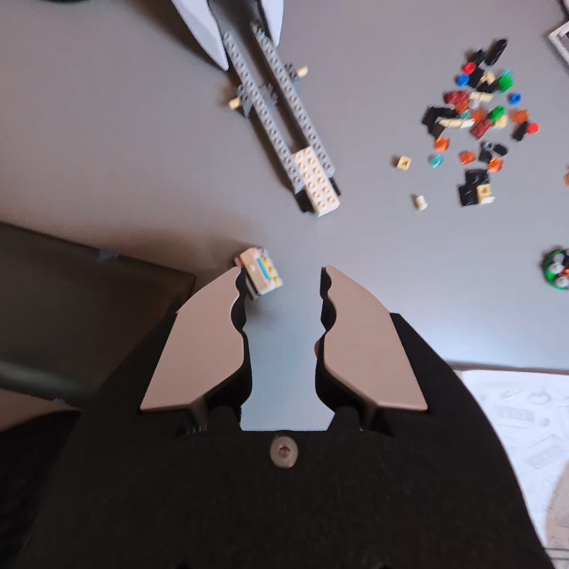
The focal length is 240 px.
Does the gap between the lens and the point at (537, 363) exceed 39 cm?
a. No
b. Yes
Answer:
a
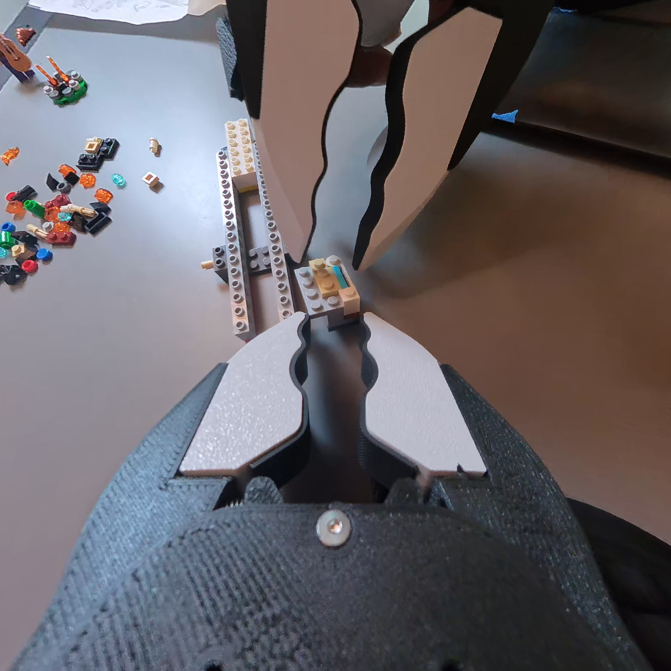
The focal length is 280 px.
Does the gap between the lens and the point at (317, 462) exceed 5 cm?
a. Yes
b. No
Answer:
a
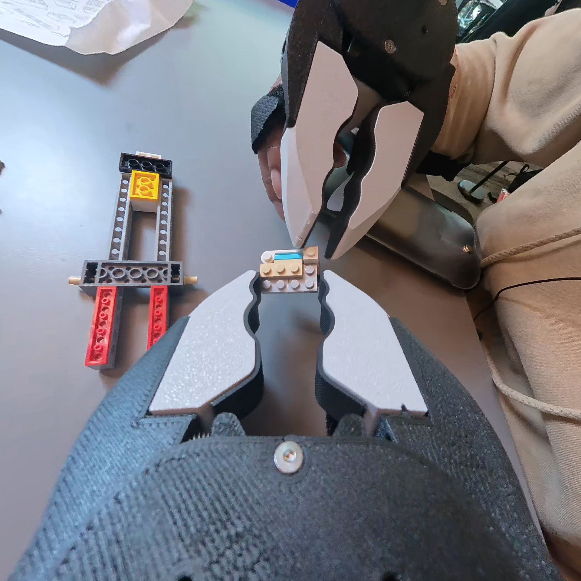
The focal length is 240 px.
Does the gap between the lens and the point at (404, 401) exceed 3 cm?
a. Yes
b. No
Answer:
a
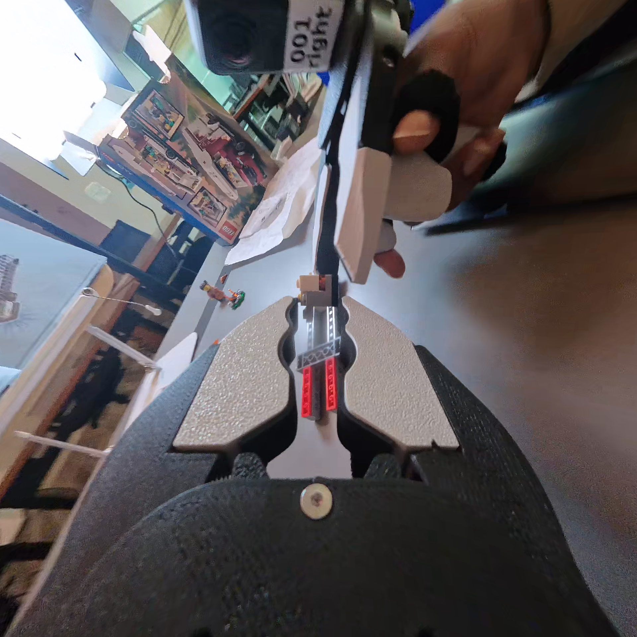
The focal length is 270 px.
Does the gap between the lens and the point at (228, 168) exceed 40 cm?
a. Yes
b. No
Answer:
a
